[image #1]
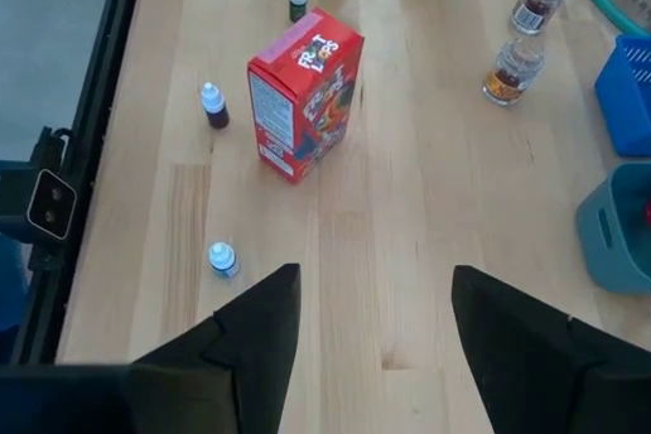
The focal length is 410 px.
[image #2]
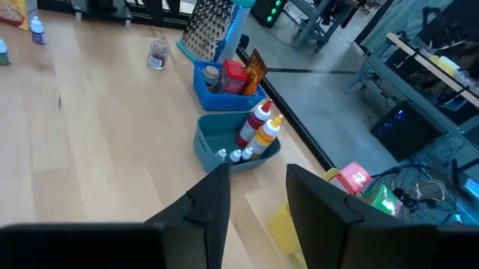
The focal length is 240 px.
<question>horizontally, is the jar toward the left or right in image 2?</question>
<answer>left</answer>
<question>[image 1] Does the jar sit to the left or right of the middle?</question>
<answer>right</answer>
